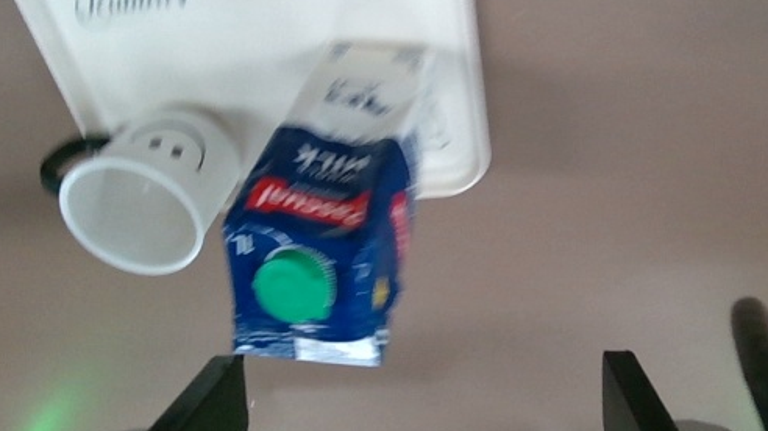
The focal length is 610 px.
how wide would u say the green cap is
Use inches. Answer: 1.4 inches
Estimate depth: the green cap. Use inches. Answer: 10.2 inches
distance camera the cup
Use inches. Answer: 17.7 inches
